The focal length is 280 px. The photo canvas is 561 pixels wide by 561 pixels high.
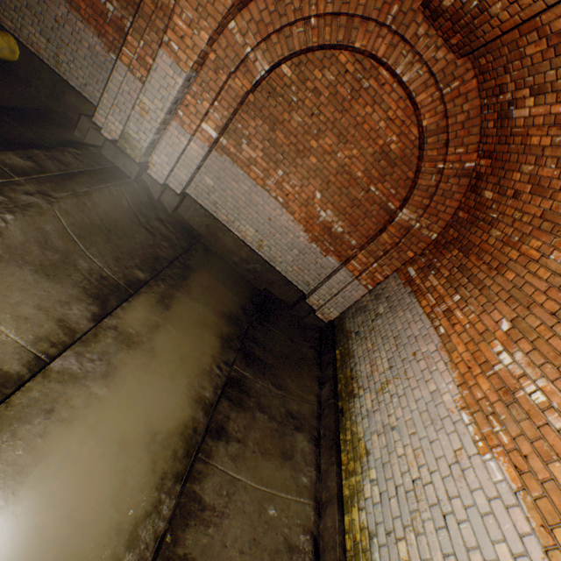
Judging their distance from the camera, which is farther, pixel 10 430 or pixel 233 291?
pixel 233 291

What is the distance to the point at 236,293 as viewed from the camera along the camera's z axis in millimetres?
5375

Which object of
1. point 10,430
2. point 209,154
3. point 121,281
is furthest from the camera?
point 209,154

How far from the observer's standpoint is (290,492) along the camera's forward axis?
300 centimetres

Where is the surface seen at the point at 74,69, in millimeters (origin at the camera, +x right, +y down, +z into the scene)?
(-3670, -3764, 5008)

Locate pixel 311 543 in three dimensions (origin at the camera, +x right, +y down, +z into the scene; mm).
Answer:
(295, 2494, 2656)

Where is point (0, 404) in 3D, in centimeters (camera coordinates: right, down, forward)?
(-218, 96, 218)

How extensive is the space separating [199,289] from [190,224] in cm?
161

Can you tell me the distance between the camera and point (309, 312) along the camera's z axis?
5766 millimetres

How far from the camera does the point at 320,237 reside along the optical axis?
545 centimetres

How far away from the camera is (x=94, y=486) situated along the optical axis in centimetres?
226

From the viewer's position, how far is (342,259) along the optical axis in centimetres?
559

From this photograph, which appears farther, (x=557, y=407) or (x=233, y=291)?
(x=233, y=291)

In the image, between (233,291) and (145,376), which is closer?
(145,376)

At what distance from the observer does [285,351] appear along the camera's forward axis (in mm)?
4824

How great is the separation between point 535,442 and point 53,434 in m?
3.70

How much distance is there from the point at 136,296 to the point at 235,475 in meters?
2.48

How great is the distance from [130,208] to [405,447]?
15.8 ft

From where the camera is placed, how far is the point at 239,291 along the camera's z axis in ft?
18.0

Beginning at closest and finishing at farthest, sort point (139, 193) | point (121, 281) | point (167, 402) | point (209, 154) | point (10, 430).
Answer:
point (10, 430), point (167, 402), point (121, 281), point (139, 193), point (209, 154)

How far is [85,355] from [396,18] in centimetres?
540

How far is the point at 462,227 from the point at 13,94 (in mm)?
7643

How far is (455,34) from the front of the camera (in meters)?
3.29
